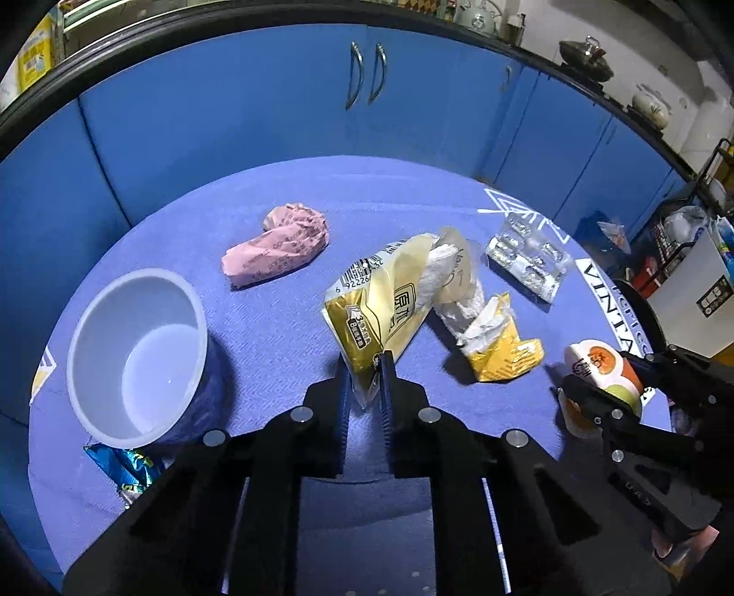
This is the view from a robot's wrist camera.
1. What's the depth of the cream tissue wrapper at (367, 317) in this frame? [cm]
10.2 cm
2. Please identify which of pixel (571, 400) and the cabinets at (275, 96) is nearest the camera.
Pixel (571, 400)
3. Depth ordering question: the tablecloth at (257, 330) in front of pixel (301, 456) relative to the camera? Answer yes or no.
No
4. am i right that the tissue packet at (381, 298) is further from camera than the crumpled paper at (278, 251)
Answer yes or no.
No
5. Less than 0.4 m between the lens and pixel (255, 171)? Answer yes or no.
Yes
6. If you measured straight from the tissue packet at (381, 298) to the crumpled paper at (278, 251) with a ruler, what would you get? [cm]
8.8 cm
